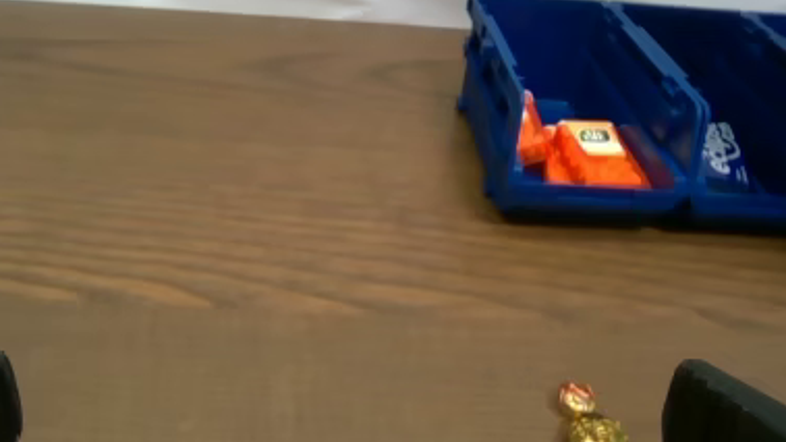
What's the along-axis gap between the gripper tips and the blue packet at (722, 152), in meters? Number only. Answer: 0.322
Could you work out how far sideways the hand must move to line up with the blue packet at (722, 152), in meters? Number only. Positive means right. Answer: +0.229
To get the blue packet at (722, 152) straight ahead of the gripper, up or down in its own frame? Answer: down
